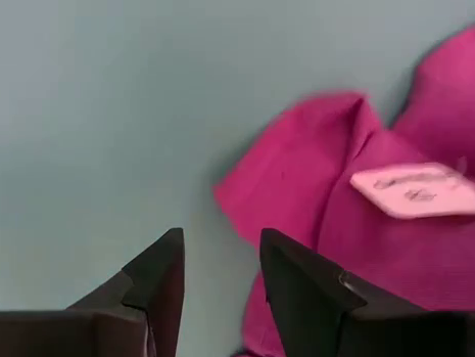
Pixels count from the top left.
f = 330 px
(1) Would moving the gripper left in the camera's view bring it closer to the tag at (415,190)?
Solution: no
(2) If this photo were rotated 90 degrees counterclockwise, would the cloth at (453,134) end up nearer the bottom or top?
Solution: top
(3) To move the cloth at (453,134) closer to the middle of the picture, which way would it have to go, right or left?
Solution: left
